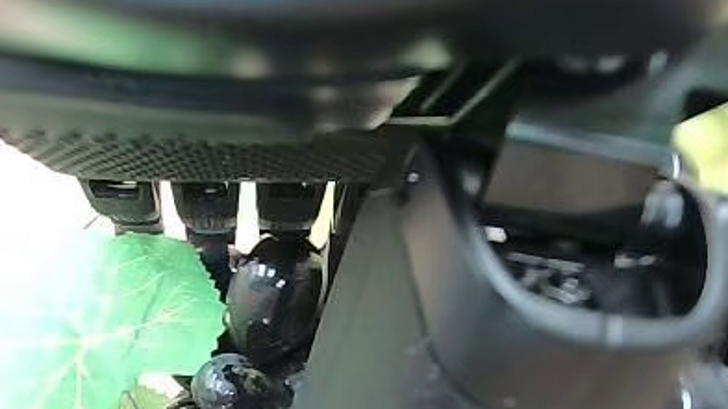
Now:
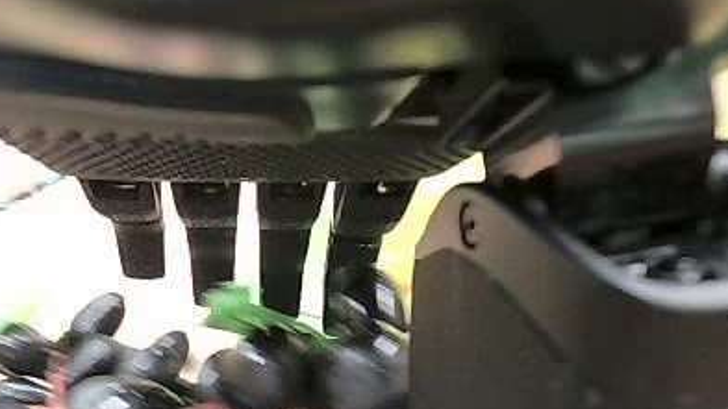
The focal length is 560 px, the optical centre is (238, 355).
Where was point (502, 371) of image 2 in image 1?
on the gripper
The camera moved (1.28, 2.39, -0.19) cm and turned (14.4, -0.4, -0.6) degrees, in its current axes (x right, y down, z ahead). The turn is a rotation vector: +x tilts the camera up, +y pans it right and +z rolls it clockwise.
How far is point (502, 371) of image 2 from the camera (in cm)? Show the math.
In image 1: it moves with the camera, so can't triangulate
Depth by eye ≈ 6.0 cm
